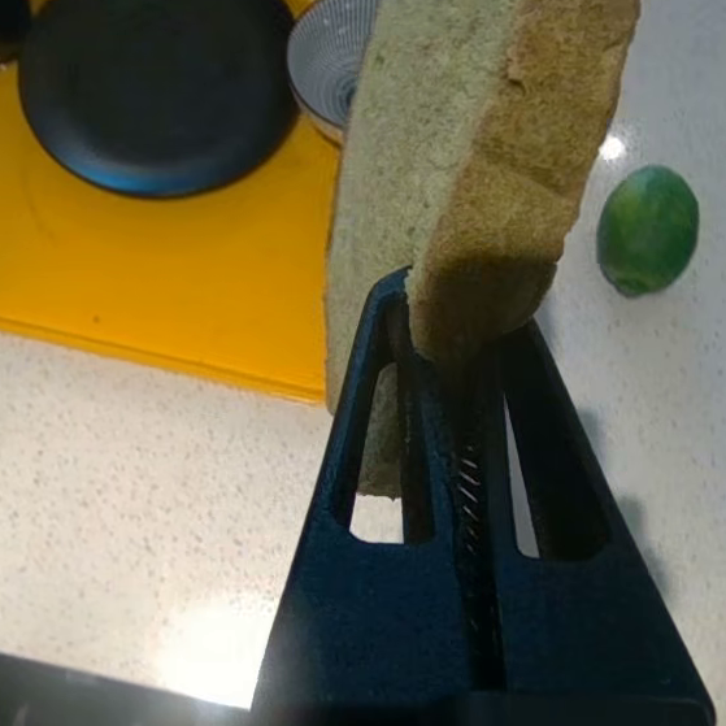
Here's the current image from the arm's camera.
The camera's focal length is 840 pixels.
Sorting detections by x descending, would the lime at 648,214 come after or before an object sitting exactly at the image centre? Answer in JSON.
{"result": "before"}
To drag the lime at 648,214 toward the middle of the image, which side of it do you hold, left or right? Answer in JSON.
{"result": "left"}
